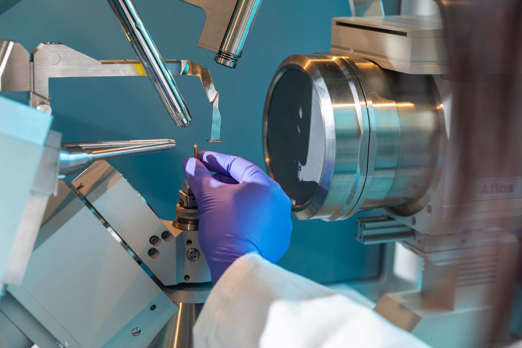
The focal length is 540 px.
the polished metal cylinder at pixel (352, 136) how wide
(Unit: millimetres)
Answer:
204
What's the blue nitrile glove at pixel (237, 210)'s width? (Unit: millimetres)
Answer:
104
